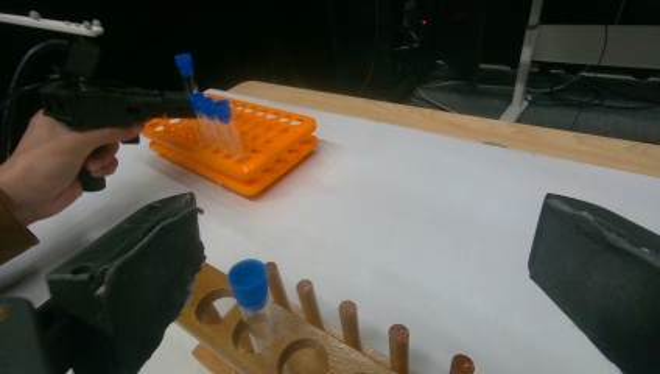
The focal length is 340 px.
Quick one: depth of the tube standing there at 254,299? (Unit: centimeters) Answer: Depth: 14.3 cm.
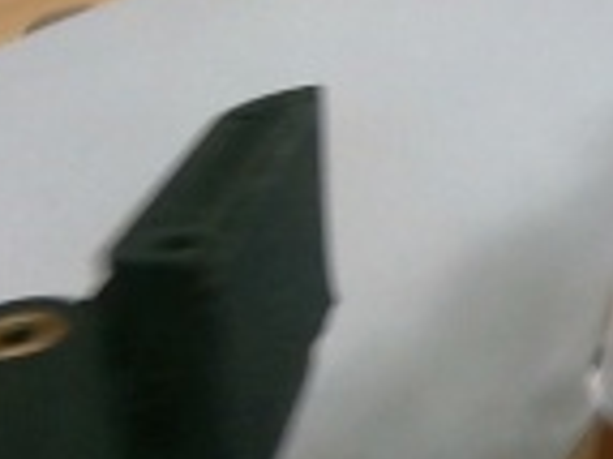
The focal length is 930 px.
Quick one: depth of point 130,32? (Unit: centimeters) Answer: Depth: 41.5 cm.
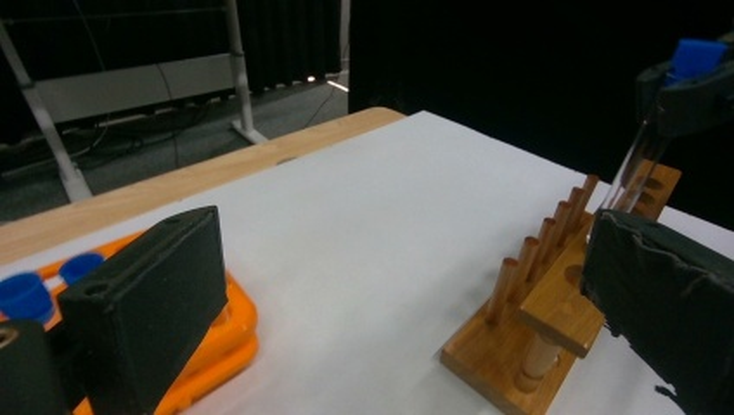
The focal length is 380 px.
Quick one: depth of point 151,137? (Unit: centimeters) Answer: Depth: 179.4 cm.
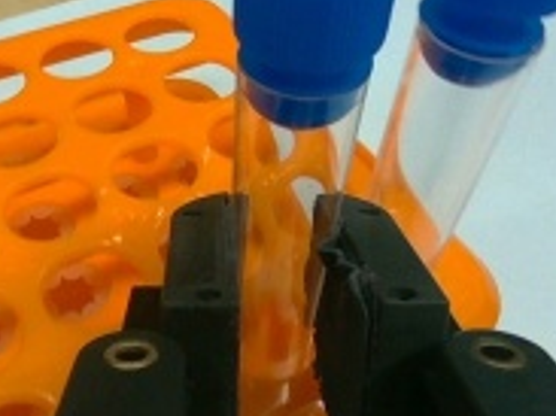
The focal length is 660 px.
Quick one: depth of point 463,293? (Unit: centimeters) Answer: Depth: 11.9 cm.
